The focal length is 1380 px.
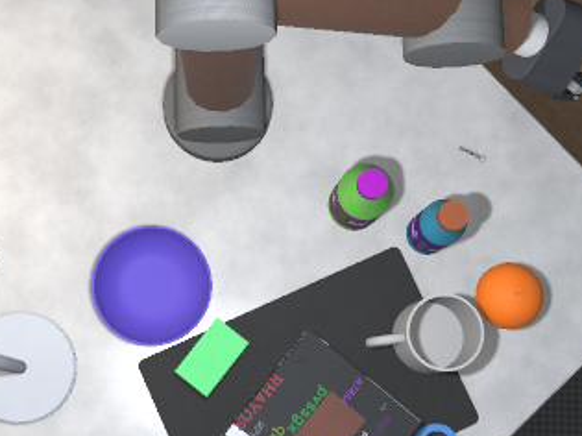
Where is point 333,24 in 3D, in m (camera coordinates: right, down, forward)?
(0.035, -0.158, 1.130)

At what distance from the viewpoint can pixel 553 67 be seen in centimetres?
133.7

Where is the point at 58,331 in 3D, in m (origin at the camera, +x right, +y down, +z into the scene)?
(-0.251, 0.123, 1.476)

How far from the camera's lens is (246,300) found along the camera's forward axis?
151.1 centimetres

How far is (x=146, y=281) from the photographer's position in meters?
1.501

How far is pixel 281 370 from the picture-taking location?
4.714 ft

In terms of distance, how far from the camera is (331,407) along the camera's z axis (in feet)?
4.711

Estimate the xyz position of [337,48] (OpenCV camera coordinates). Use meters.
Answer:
(0.052, -0.191, 1.558)

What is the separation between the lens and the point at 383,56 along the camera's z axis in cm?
156.1

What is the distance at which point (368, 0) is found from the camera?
1.129 metres

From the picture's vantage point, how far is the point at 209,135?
142.8 cm

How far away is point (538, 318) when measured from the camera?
1.535m
